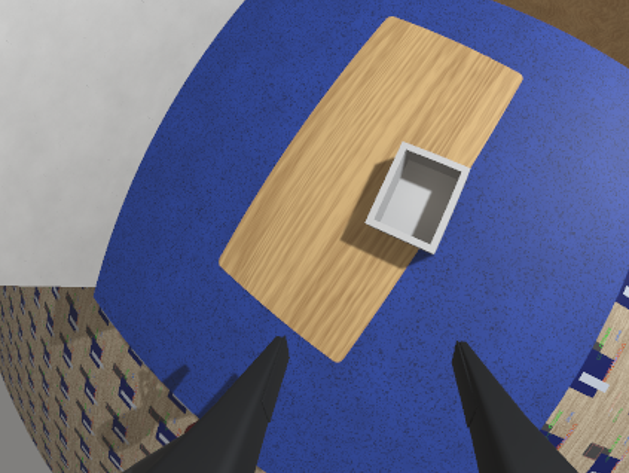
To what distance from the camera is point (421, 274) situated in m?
0.342

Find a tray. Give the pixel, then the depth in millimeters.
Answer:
(418, 197), 346 millimeters

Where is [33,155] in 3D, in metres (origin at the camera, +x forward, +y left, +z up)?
(0.377, 0.459, 0.118)

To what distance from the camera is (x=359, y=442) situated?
0.350 metres

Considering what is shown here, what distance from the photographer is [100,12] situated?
0.342 metres

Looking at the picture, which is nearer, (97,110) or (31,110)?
(31,110)

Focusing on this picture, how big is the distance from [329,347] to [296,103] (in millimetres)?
319

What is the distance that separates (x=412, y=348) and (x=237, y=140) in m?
0.362

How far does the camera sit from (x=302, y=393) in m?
0.381

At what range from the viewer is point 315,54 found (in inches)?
16.51

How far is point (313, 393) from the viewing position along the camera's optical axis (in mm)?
376

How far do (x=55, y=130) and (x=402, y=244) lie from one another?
552mm

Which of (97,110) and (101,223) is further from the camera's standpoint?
(101,223)

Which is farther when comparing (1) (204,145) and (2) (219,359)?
(1) (204,145)

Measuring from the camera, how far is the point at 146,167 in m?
0.520

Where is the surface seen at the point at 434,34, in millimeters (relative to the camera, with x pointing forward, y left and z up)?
(357, -152, 274)

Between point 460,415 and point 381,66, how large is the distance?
449 millimetres

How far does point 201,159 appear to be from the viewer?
47.1cm
